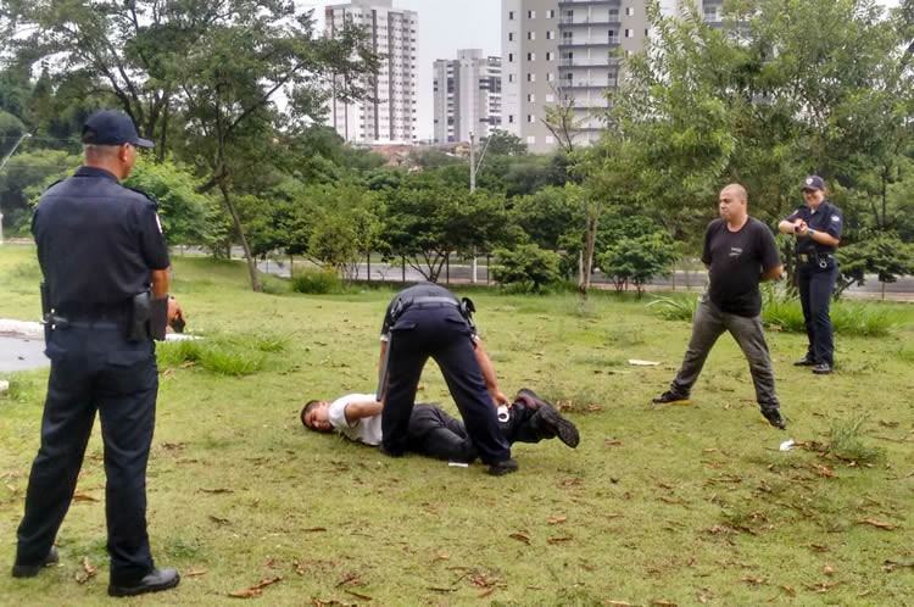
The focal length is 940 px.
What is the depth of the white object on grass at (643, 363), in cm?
881.2
